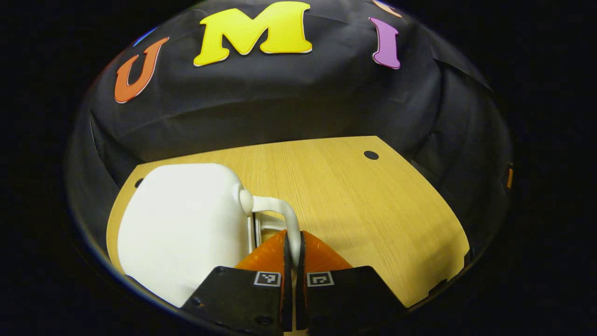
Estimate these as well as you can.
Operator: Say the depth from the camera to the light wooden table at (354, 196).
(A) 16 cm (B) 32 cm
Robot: (B)
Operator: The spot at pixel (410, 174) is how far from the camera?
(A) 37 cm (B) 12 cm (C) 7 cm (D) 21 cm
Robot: (A)
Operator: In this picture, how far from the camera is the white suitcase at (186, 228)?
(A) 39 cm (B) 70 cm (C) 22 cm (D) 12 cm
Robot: (D)
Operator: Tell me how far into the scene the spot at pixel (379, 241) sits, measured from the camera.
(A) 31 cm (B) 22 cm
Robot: (B)
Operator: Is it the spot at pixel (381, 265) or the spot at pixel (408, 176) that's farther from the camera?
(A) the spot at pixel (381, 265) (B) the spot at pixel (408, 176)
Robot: (B)
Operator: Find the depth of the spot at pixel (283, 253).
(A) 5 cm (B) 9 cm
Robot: (B)
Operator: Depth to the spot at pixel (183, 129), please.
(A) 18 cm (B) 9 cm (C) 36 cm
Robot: (C)
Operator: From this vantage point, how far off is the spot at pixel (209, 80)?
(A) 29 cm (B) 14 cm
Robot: (A)
